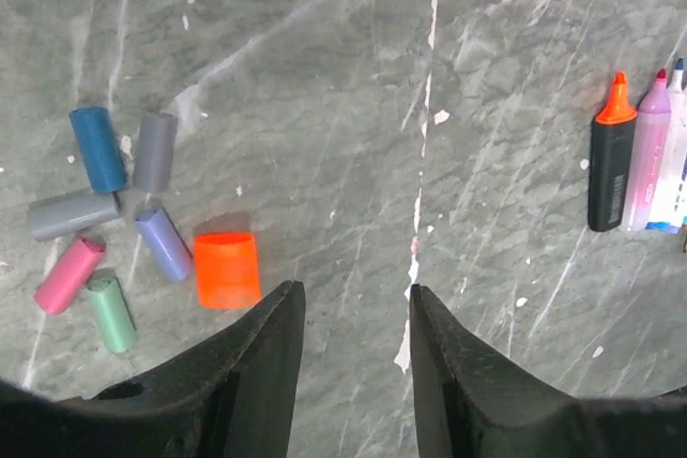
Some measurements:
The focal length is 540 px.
[request] Tell me how wide the chunkier orange cap at x=221, y=249 is. Measure in cm. Digits only.
[reply] 2.6
[request] Hey, which is nearer the camera, the chunkier orange cap at x=221, y=249 or the pink highlighter at x=655, y=108?
[reply] chunkier orange cap
[request] how far is the pink highlighter at x=655, y=108 from the chunkier orange cap at x=221, y=249 in real life
Measure in cm. Digits only.
[reply] 26.5
